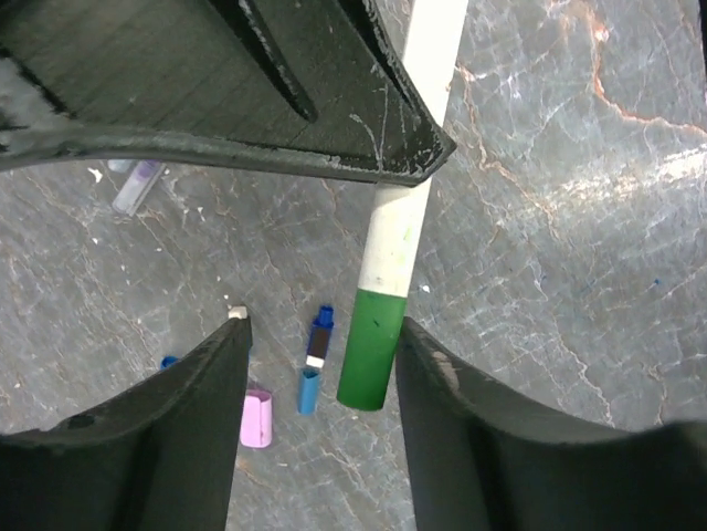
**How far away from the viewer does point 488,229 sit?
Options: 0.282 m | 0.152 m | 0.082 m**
0.282 m

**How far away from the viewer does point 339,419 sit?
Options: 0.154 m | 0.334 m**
0.334 m

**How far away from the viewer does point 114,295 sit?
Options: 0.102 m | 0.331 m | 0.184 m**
0.331 m

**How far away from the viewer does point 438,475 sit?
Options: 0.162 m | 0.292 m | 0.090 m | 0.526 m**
0.090 m

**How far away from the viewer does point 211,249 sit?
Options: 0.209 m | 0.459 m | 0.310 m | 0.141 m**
0.310 m

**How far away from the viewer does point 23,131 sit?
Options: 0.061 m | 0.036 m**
0.061 m

